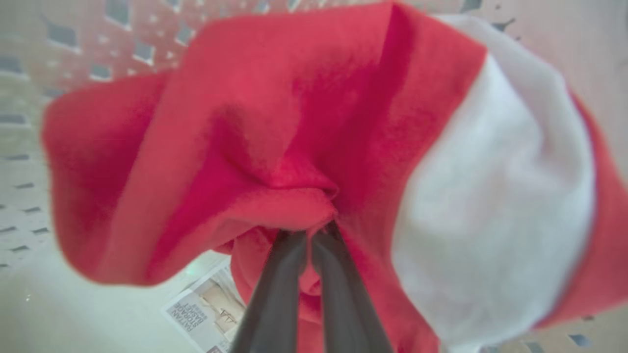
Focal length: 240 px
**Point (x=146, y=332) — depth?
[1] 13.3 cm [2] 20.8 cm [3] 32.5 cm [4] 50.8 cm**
[1] 13.3 cm

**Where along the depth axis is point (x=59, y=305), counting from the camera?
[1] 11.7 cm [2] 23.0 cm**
[1] 11.7 cm

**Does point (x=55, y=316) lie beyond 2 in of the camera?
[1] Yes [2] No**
[1] Yes

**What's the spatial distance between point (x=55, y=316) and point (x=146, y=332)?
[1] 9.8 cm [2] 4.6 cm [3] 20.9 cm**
[2] 4.6 cm

